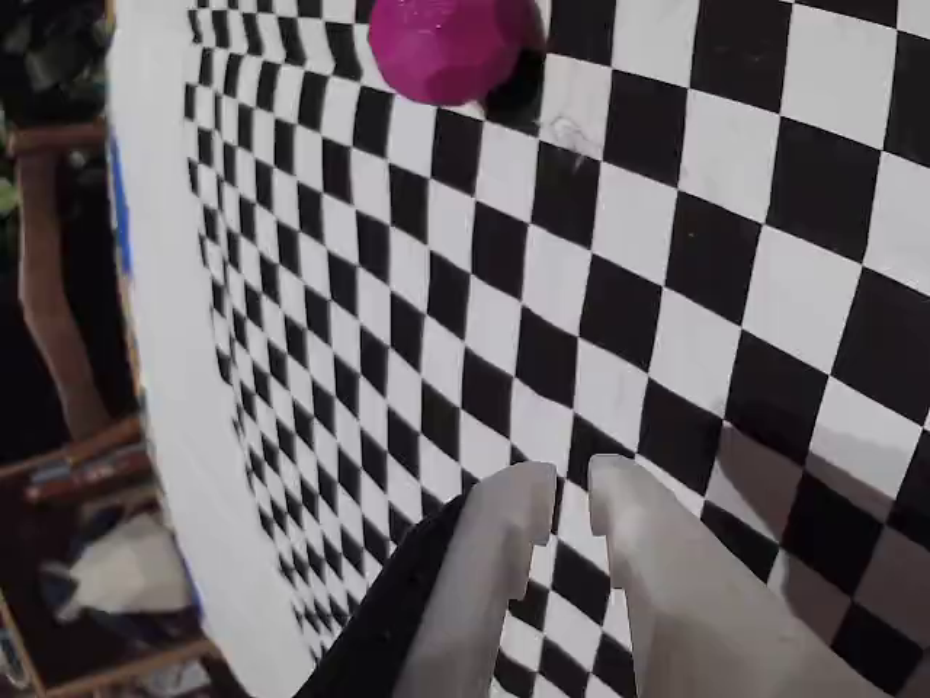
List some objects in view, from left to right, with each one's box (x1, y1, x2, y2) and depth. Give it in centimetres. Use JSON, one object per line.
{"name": "wooden chair", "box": [9, 121, 112, 441], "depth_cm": 72.4}
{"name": "white cloth", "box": [70, 515, 192, 614], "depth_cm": 123.2}
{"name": "magenta faceted ball", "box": [369, 0, 533, 105], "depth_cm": 14.9}

